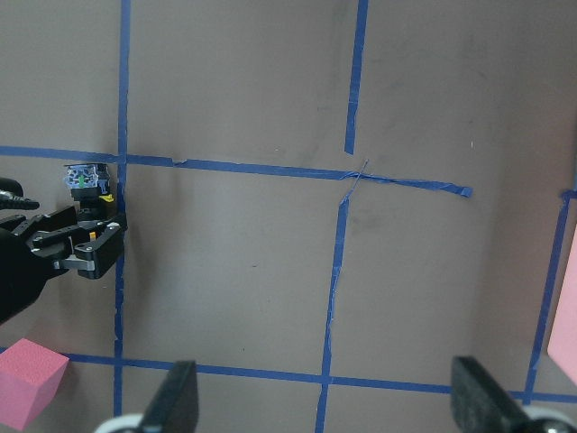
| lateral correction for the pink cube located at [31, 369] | left |
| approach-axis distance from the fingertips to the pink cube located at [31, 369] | 27.4 cm |
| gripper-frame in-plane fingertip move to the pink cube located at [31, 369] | left: 29.5 cm; down: 13.5 cm |
